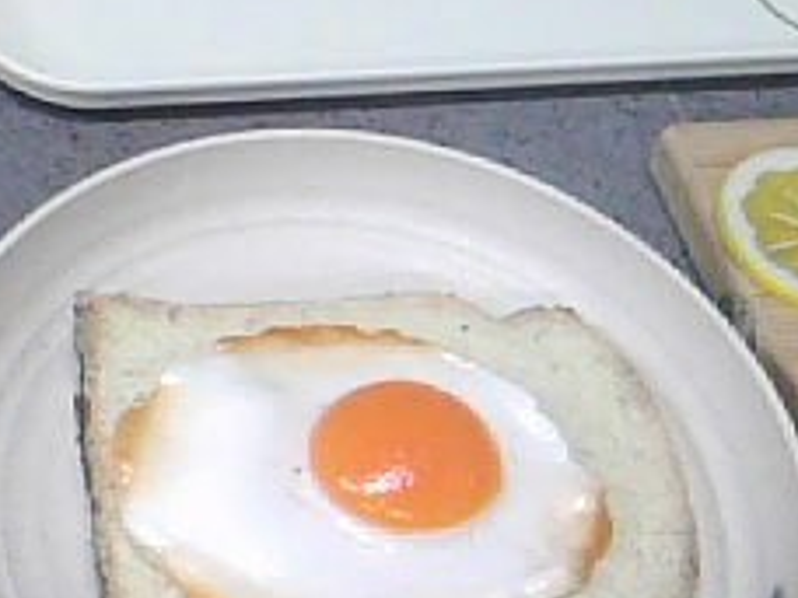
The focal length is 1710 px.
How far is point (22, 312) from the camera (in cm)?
40.2
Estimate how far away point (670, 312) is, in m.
0.414
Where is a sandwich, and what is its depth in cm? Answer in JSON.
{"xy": [386, 494], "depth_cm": 36.5}
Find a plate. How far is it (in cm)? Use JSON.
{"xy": [5, 449], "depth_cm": 38.5}
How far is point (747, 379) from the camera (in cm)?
39.9
